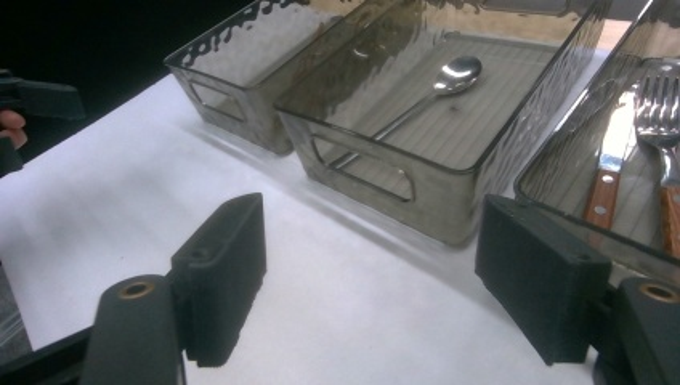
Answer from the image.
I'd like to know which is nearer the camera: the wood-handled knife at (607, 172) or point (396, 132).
wood-handled knife at (607, 172)
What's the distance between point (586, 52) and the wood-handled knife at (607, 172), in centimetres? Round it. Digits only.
12
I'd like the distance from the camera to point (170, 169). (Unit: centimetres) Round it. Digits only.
36
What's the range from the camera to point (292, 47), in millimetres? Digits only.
473
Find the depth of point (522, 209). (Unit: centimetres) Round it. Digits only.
9
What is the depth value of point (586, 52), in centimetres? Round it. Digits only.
28
